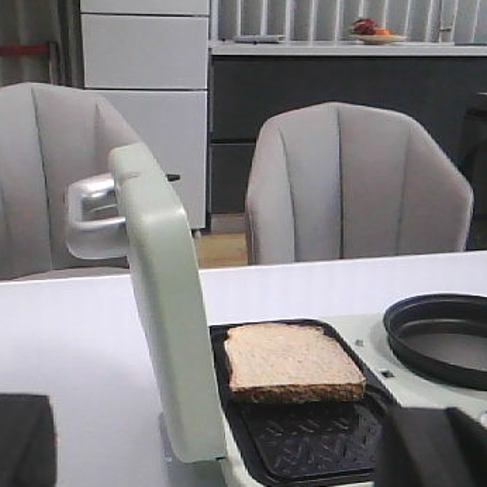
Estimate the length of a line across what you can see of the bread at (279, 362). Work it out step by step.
True size ≈ 10.2 cm
Edges: (228, 362), (353, 362)
Size in pixels = 353 − 228 = 125 px
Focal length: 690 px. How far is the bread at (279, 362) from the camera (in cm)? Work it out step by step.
Distance = focal length × true size ÷ size in pixels = 690 × 10.2 ÷ 125 = 56.3 cm
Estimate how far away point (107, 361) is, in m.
0.722
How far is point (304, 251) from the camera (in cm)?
147.7
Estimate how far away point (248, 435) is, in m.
0.498
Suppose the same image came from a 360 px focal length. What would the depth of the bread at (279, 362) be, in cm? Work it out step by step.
Distance = focal length × true size ÷ size in pixels = 360 × 10.2 ÷ 125 = 29.4 cm
